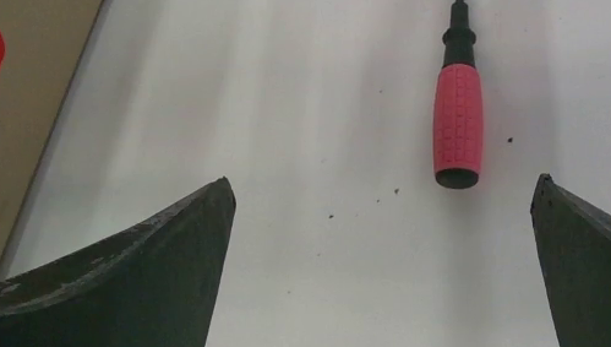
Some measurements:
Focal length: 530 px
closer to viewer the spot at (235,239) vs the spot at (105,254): The spot at (105,254).
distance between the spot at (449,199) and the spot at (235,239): 0.101 meters.
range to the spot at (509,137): 0.228 meters.
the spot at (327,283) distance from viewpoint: 0.234 meters.
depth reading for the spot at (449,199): 0.228 meters.
